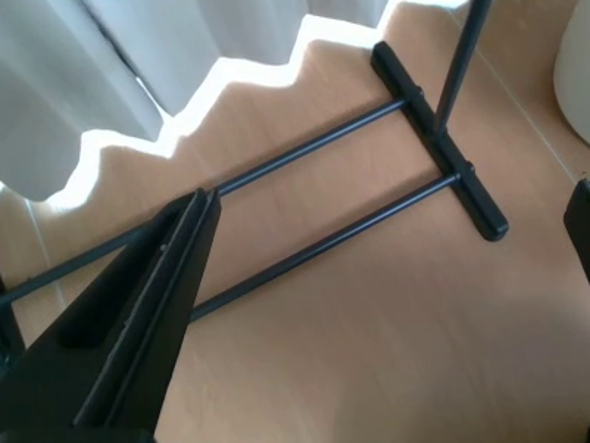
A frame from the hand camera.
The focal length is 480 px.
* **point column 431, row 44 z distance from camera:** 0.890 m.
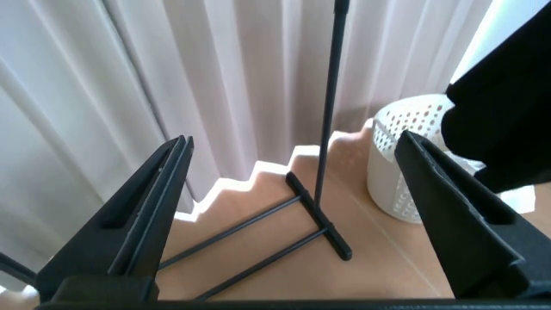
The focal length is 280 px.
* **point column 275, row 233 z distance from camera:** 1.046 m.
